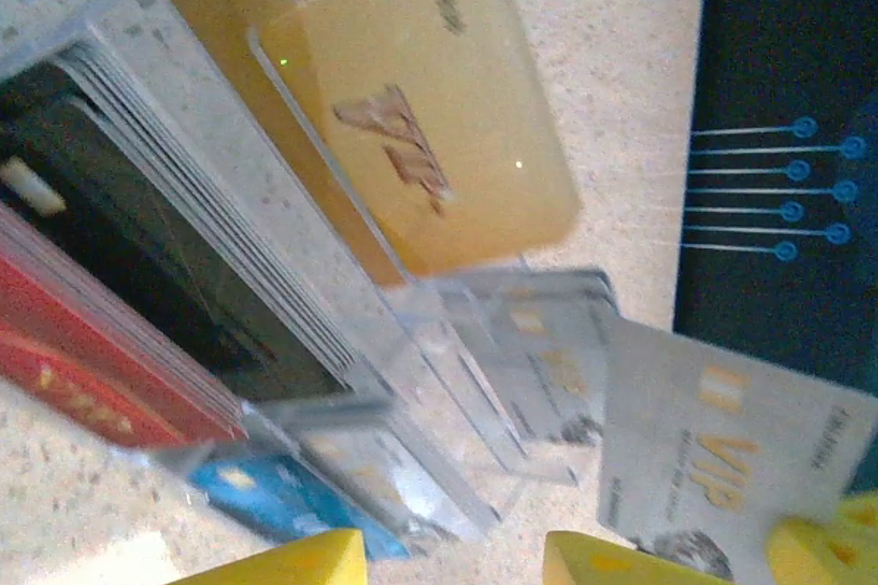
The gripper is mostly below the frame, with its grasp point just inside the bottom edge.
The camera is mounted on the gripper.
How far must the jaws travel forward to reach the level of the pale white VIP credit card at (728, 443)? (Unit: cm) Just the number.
4.0
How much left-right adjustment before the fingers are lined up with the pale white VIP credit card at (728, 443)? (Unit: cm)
right 6.3
